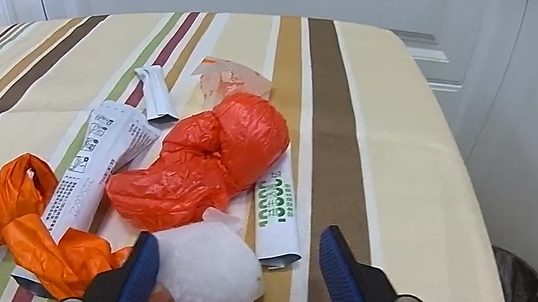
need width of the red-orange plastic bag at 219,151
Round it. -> About 0.04 m
